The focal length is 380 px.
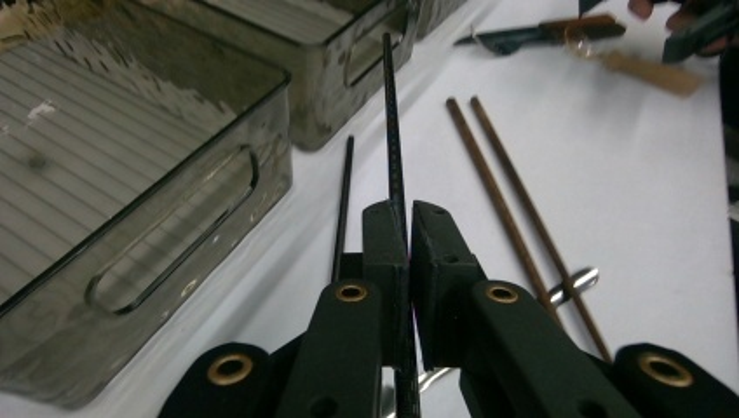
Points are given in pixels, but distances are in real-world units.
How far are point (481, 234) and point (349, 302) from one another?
0.178 m

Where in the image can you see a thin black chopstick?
(391,131)

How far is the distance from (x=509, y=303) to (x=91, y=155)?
0.827 ft

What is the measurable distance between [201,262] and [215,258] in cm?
1.2

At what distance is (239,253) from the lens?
20.3 centimetres

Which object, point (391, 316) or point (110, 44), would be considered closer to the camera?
point (391, 316)

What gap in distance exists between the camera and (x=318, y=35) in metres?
0.330

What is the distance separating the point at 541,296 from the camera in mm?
207

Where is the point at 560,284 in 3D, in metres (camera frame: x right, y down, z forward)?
(0.109, 0.043, 0.215)

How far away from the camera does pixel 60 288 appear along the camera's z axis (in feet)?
0.366

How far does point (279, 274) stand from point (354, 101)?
0.429ft

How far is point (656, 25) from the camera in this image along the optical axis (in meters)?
0.425

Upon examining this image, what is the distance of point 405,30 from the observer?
283 millimetres

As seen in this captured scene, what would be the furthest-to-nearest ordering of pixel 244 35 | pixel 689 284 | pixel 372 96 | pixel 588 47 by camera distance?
pixel 588 47
pixel 372 96
pixel 689 284
pixel 244 35

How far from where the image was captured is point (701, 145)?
1.013 feet

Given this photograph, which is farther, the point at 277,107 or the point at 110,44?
the point at 110,44

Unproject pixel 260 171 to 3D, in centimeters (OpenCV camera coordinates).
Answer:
(-5.4, -1.9, 18.7)

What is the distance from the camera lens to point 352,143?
25.9cm
